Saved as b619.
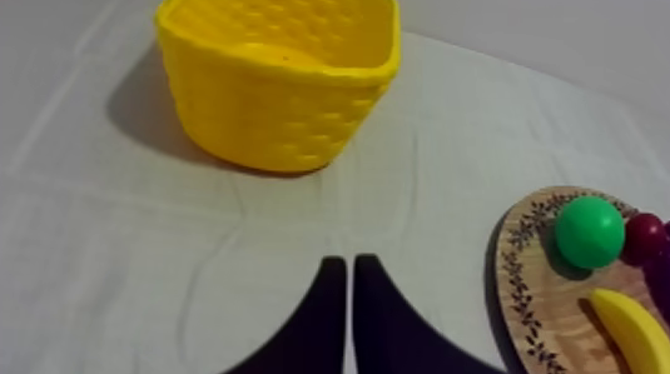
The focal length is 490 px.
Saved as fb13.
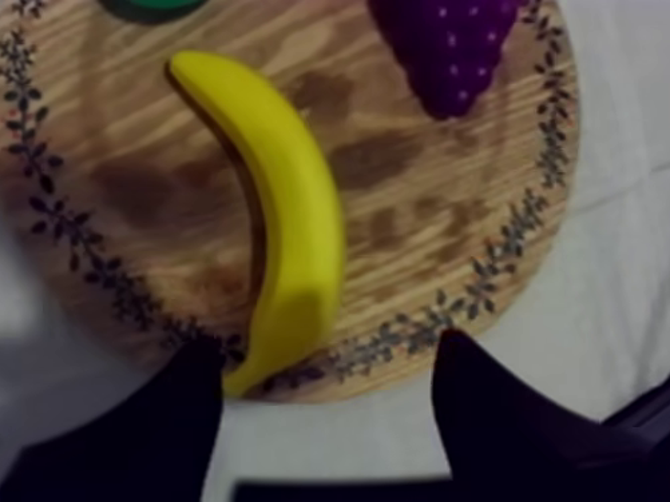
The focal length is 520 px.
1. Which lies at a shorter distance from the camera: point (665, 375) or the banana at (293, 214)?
banana at (293, 214)
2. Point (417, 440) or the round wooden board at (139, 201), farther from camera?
point (417, 440)
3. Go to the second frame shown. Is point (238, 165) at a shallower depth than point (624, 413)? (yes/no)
Yes.
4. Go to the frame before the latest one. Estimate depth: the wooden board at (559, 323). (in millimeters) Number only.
359
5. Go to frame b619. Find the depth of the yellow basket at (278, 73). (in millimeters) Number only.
320
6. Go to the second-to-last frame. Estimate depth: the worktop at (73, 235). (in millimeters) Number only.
312
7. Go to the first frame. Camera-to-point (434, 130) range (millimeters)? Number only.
521
